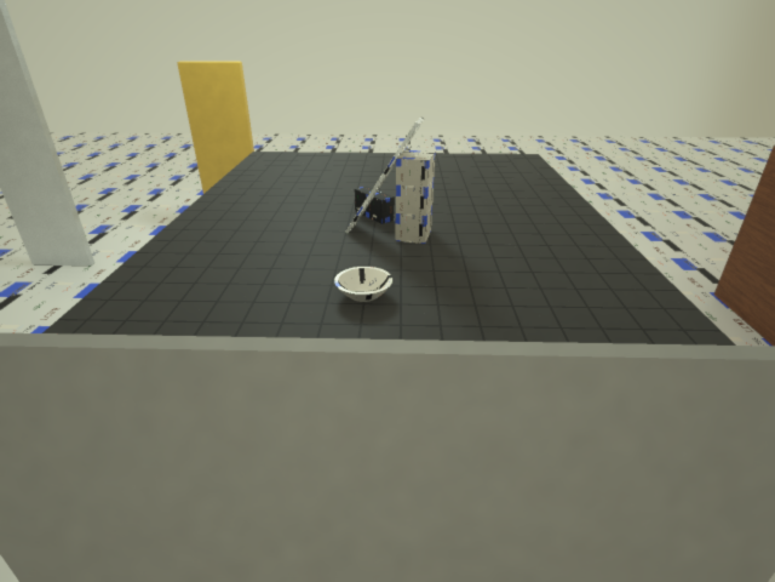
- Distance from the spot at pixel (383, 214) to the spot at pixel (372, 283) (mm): 266 millimetres
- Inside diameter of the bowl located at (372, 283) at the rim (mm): 77 millimetres
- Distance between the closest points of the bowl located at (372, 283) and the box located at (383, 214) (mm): 242 millimetres
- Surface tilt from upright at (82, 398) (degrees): 0 deg
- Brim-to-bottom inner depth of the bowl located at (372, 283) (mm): 23 millimetres
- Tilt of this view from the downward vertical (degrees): 60 deg
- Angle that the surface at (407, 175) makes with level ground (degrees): 90 deg
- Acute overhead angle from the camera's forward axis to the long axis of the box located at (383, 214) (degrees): 39 deg
